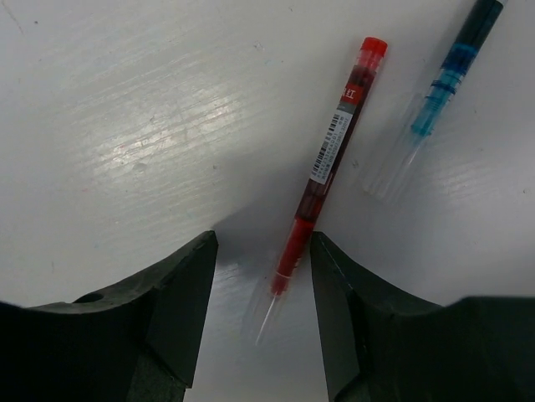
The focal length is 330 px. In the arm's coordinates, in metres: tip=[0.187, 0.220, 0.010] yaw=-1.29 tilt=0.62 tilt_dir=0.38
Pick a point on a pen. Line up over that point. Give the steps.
Pen: pixel (266, 301)
Going straight down, the gripper lands at: (262, 240)
Error right in the picture ≈ 0.002 m
Error up in the picture ≈ -0.031 m
Picture right, in the arm's axes = (cos(yaw), sin(yaw)) = (cos(-1.29), sin(-1.29)) = (0.277, -0.961)
Picture up, in the arm's axes = (-sin(yaw), cos(yaw)) = (0.961, 0.277)
Move = error right · picture right + error up · picture up = 0.002 · (0.277, -0.961) + (-0.031) · (0.961, 0.277) = (-0.029, -0.011) m
Goal = tip + move = (0.187, 0.220) + (-0.029, -0.011) = (0.158, 0.209) m
Length of the move = √((-0.029)² + (-0.011)²) = 0.031 m
Lined up already (within 0.02 m)? 0.031 ≥ 0.02, so no
